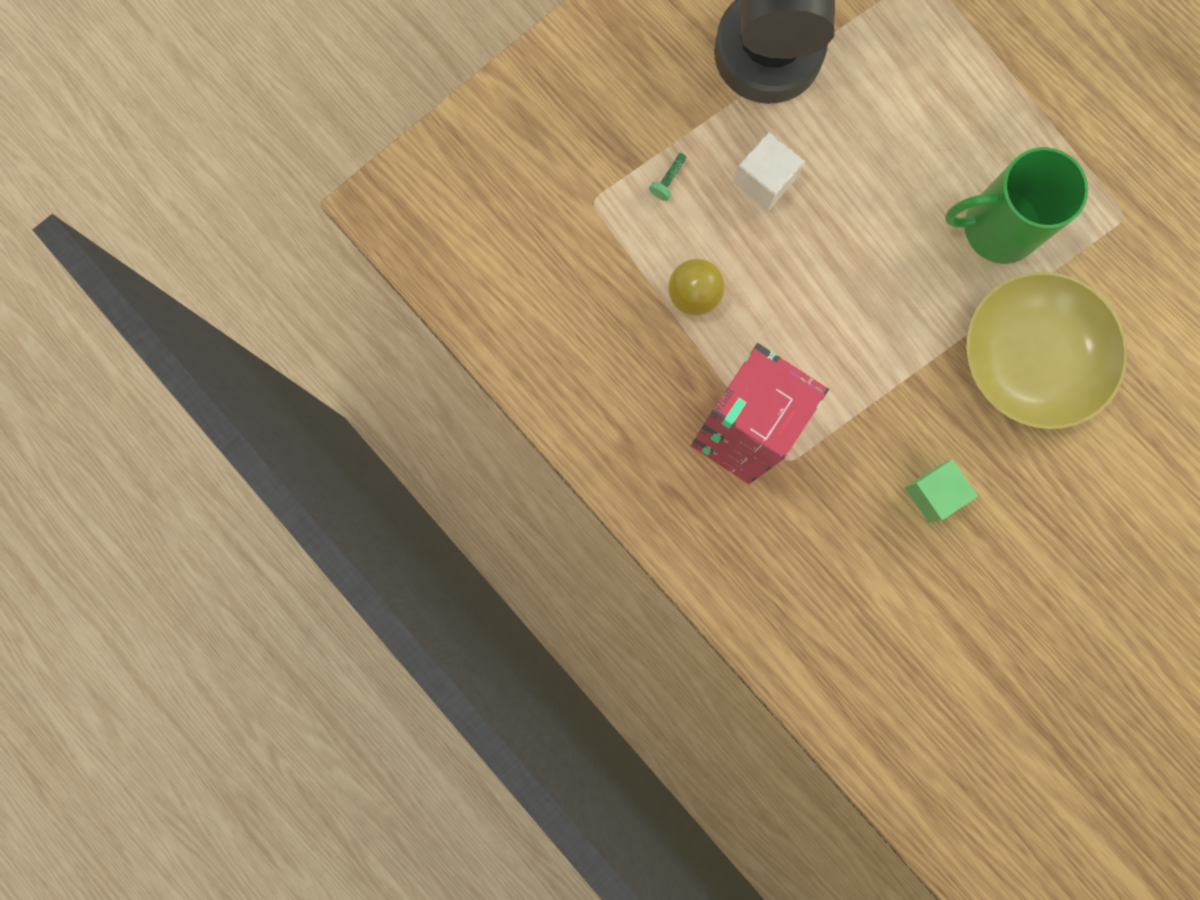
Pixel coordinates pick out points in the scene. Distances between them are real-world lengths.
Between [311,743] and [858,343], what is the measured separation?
1.13 meters

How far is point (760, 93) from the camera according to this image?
3.586 ft

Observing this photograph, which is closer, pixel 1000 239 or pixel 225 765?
pixel 1000 239

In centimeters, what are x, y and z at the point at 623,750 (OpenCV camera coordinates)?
(3.4, 43.8, 155.1)

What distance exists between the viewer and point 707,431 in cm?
94.9

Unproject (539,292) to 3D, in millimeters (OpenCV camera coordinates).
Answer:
(-62, -161, 1090)

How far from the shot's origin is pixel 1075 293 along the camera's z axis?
1.07m

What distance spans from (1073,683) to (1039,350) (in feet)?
1.09

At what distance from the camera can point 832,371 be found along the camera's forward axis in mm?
1079

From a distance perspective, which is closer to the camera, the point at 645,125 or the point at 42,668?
the point at 645,125

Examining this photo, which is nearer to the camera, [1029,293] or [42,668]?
[1029,293]

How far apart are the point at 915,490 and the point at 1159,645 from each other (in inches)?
11.22

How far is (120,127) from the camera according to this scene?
1.86 meters

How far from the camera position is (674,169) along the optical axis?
1090 millimetres

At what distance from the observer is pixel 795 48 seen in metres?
1.02

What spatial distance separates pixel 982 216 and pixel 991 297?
8.0 centimetres

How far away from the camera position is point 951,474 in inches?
40.26
